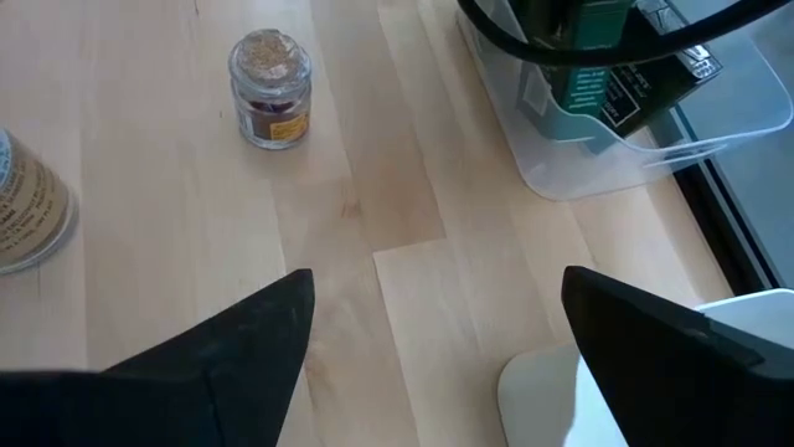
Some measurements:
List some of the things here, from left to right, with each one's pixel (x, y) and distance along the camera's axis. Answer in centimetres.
jar with beige label: [37, 210]; 17.1 cm
small glass jar: [271, 82]; 19.1 cm
white plastic container: [551, 397]; 16.1 cm
clear plastic bin: [560, 154]; 23.4 cm
dark green box: [637, 93]; 23.8 cm

